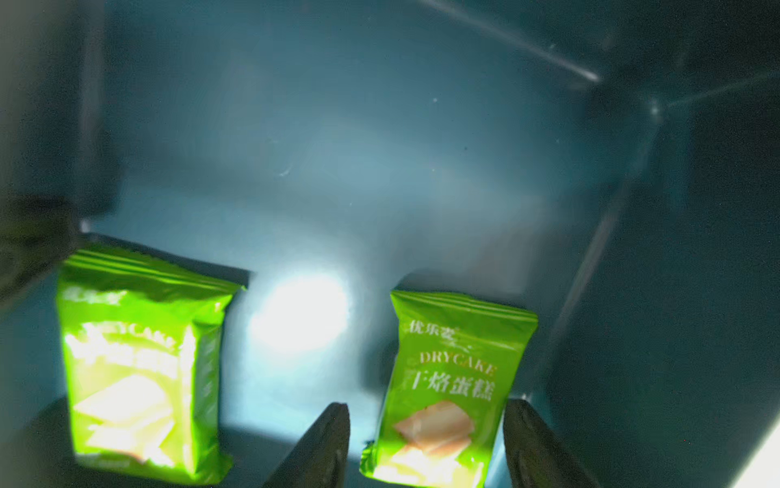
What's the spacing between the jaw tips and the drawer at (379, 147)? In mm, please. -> 86 mm
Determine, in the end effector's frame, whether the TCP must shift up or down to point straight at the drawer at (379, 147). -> up
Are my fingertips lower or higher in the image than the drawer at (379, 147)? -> lower
